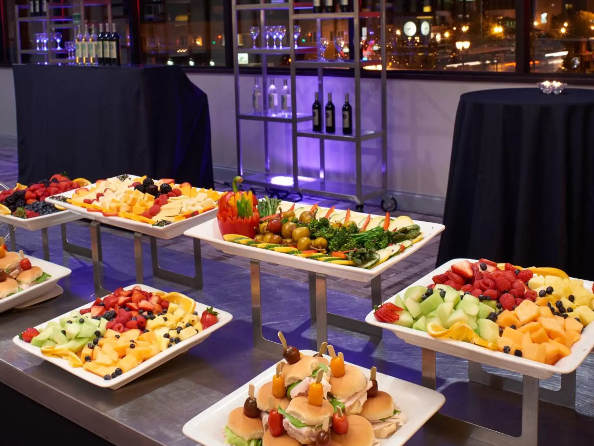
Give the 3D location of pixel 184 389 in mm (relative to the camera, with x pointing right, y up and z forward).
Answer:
(-223, -329, 1523)

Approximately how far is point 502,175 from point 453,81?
2161 millimetres

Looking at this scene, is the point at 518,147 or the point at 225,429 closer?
the point at 225,429

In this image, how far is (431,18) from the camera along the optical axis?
202 inches

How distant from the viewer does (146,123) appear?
4.50 meters

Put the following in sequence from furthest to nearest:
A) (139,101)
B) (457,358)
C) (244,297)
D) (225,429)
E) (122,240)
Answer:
(139,101) > (122,240) > (244,297) > (457,358) > (225,429)

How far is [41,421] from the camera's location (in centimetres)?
159

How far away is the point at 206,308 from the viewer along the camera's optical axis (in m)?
1.74

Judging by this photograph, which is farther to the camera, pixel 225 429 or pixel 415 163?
pixel 415 163

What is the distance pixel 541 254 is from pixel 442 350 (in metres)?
1.72

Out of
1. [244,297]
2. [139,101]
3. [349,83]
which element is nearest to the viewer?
[244,297]

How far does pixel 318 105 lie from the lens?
17.1 ft

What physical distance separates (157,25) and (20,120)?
1953 millimetres

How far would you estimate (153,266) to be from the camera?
2263 millimetres

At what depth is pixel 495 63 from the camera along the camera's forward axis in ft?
15.9

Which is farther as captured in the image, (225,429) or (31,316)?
(31,316)

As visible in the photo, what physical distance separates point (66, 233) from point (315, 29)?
3.65 meters

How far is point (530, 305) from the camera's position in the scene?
139 cm

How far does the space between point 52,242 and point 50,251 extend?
135 millimetres

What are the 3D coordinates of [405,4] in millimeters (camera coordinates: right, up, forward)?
(719, 1455, 5175)

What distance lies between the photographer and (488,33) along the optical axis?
4.89m

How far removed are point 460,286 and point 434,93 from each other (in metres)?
3.64

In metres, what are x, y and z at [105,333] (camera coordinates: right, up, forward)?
(-0.40, -0.23, 1.60)
